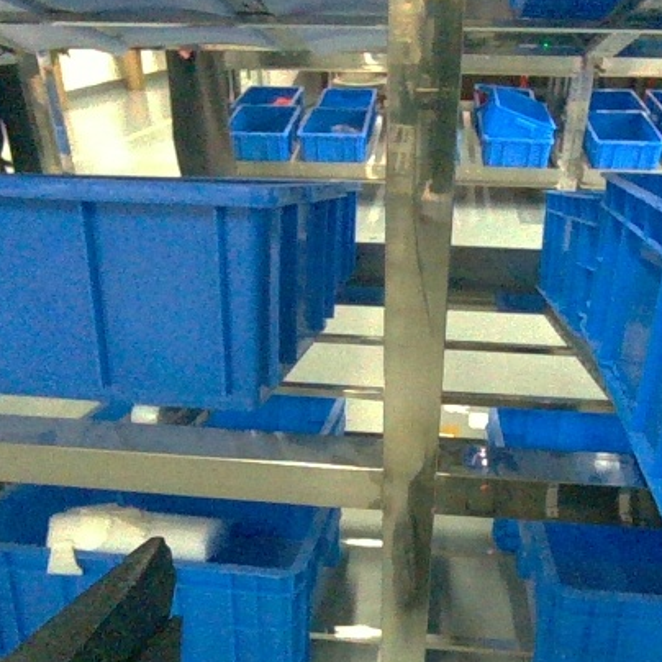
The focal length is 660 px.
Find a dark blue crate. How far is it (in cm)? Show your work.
Location: (36, 307)
Opposite edges: (97, 399), (104, 177)
Apparent span = √((104 - 97)² + (399 - 177)²) = 222 px
Physical span ≈ 17.3 cm
Depth = focal length × physical span / apparent span = 660 × 17.3 / 222 = 51.4 cm
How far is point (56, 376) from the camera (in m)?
0.53
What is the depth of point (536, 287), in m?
1.11
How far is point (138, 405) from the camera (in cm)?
54.4
